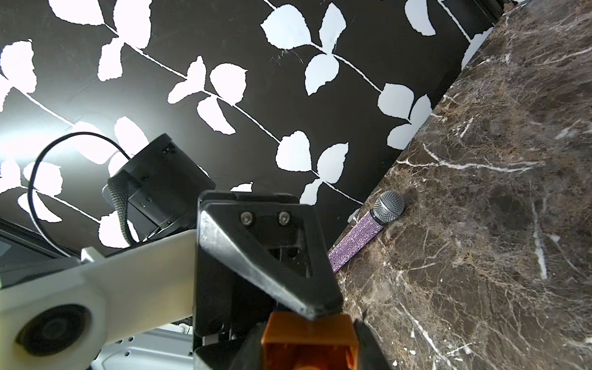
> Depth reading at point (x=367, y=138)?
roughly 60.0cm
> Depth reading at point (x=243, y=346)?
roughly 7.8cm
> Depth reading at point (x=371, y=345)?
roughly 7.4cm
